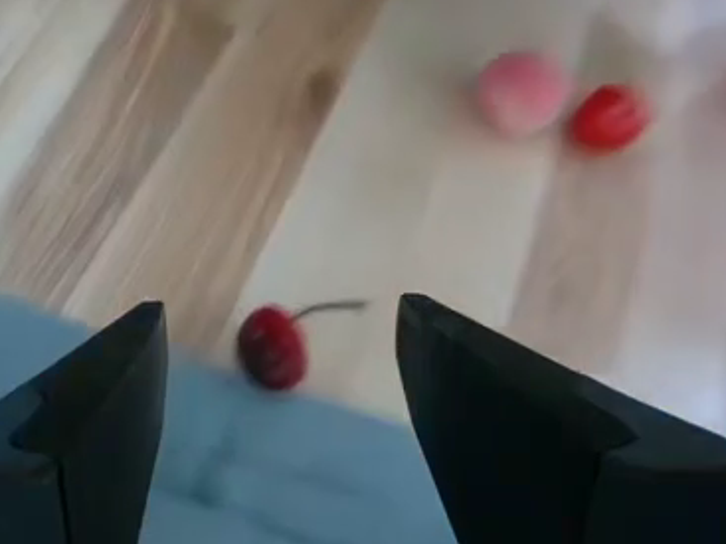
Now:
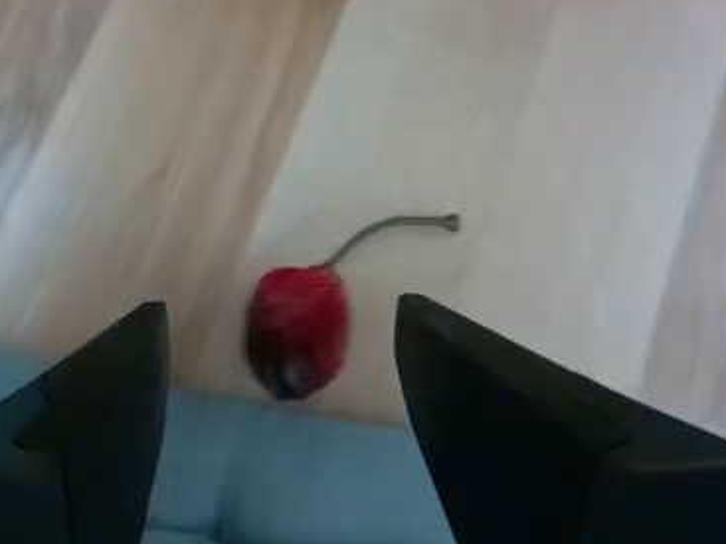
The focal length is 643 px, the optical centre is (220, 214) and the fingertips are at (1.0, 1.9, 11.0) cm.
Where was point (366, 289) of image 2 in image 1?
[314, 339]
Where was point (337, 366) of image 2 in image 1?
[299, 378]
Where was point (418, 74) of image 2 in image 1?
[352, 201]
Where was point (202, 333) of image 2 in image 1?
[209, 345]
